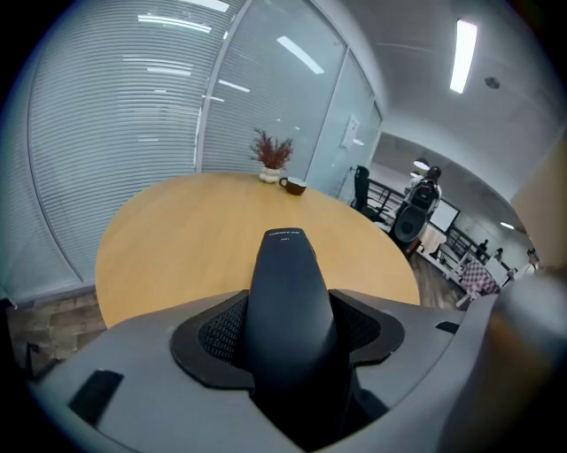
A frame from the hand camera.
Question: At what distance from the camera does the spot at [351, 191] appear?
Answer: 2450 millimeters.

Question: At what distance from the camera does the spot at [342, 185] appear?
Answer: 2102 millimeters.

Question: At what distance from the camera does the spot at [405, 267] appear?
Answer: 323 millimeters.

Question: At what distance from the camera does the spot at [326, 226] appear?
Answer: 424 millimeters.

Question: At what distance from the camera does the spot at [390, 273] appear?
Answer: 281 millimeters.

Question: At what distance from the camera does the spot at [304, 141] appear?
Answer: 1102 millimeters.

